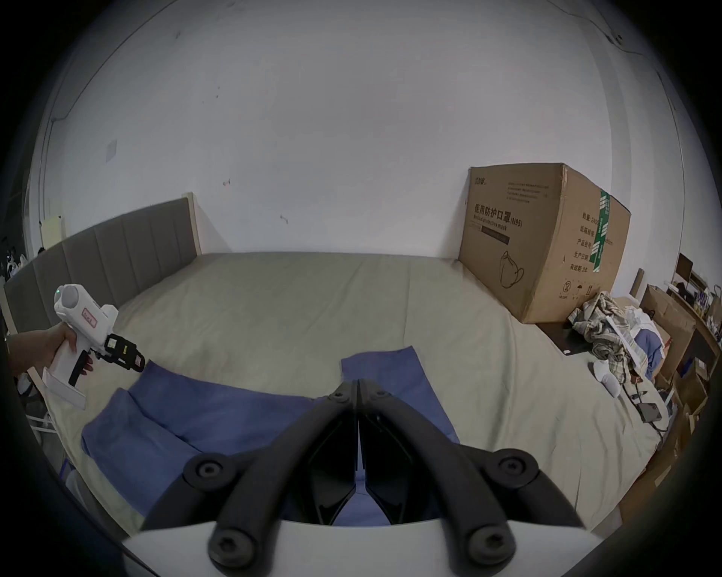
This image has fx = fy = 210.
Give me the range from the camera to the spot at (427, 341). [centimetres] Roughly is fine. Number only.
47
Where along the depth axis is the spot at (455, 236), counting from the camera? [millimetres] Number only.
1020
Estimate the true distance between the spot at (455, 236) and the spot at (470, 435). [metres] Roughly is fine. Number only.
0.97
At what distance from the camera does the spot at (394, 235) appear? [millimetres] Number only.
1026
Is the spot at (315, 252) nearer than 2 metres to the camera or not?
yes
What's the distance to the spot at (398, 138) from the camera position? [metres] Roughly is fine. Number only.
0.81
